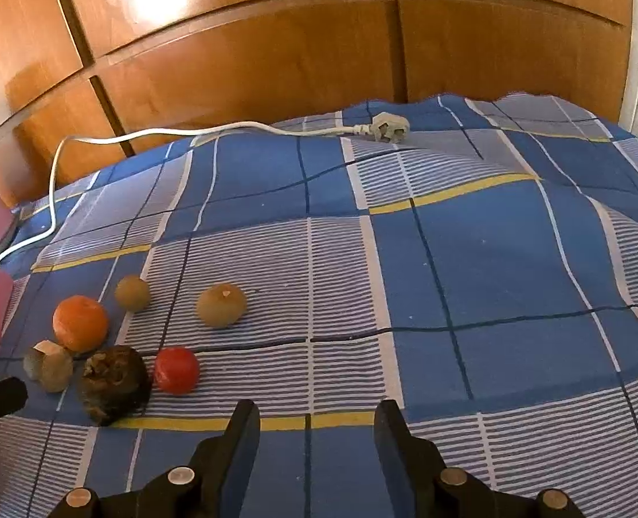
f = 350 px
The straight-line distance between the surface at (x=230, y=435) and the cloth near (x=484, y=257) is 187 millimetres.
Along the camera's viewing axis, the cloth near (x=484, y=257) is 210 millimetres out.
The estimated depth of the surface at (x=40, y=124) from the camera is 396 millimetres.
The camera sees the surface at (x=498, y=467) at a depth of 117 millimetres.
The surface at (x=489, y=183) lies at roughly 226 millimetres from the camera.
